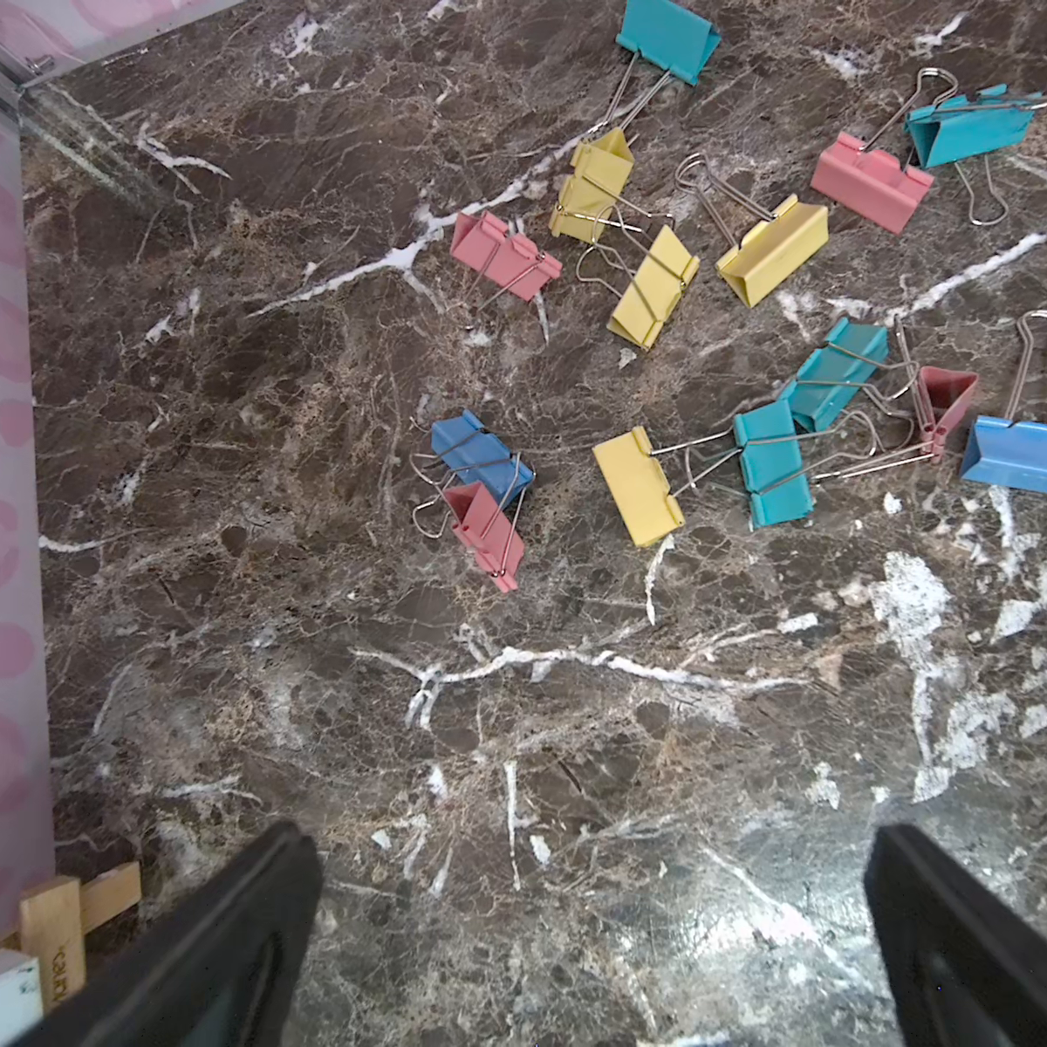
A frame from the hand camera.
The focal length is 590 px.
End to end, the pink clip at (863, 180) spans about 5.0 cm.
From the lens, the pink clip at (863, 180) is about 28.0 cm away.
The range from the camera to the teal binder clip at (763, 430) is 27.6 cm.
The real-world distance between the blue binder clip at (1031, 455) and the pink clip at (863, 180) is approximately 14.2 cm.
